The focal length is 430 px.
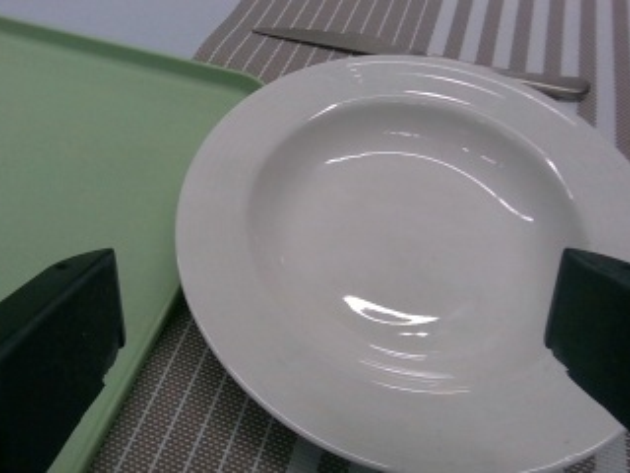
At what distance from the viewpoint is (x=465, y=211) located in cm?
22.6

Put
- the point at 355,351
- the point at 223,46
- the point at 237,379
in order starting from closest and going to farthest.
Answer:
the point at 237,379 → the point at 355,351 → the point at 223,46

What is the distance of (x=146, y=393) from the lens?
17.7cm

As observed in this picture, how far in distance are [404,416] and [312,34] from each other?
269mm

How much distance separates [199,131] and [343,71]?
0.304ft

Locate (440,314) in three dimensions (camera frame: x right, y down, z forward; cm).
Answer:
(5.6, 3.5, 19.7)

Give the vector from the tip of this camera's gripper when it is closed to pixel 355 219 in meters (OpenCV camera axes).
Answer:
(0.017, -0.015, 0.107)

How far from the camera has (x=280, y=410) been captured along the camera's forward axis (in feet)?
0.494

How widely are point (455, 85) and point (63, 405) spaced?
0.241 meters

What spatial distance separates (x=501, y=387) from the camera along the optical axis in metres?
0.170

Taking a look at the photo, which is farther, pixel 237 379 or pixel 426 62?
pixel 426 62

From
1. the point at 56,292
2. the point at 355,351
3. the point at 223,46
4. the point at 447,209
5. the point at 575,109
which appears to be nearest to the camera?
the point at 56,292

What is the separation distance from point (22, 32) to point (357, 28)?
9.65 inches

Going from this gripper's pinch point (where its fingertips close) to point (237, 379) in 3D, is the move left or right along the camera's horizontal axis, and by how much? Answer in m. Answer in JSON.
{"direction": "left", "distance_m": 0.032}

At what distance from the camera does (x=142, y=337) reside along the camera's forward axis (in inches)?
7.45

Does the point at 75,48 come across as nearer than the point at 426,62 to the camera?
No

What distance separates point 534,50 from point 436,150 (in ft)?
0.472

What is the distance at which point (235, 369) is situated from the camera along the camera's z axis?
0.157 metres

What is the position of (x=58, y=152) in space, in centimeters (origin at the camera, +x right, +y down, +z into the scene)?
(-15.3, -5.0, 24.6)

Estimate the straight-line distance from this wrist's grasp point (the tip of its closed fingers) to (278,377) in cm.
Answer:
6.7

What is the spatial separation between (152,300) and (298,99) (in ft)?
0.424

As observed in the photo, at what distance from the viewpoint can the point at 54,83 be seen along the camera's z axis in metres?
0.277

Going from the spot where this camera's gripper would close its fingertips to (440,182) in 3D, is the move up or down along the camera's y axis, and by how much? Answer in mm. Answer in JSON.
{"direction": "up", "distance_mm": 36}

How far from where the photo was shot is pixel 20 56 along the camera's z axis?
29.0cm

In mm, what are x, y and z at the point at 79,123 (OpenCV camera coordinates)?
(-147, -71, 259)

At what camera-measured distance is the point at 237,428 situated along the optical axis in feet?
0.564

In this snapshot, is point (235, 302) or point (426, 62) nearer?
point (235, 302)
